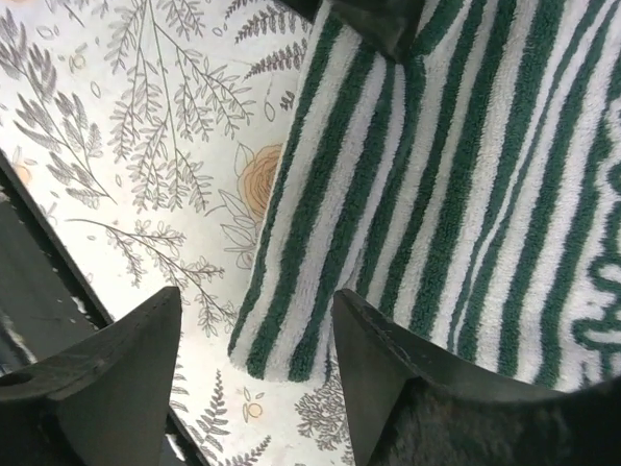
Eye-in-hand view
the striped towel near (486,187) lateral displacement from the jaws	0.090m right
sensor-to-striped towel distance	0.176m
